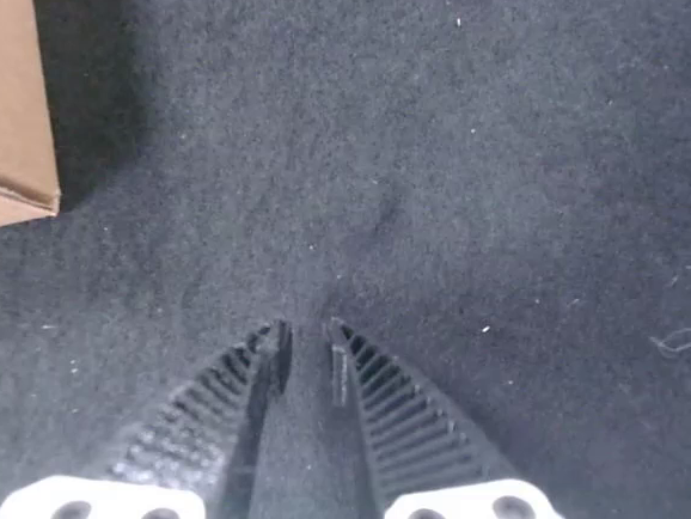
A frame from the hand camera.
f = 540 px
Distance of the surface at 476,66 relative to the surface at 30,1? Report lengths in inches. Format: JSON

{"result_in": 5.4}

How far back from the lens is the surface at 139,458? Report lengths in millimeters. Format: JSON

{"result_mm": 86}

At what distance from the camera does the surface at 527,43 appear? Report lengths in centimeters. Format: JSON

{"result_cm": 15.8}

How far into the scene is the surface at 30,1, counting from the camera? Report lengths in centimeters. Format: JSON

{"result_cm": 16.4}

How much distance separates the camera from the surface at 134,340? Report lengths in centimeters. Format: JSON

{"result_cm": 15.5}

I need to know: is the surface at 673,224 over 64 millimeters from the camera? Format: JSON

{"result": true}

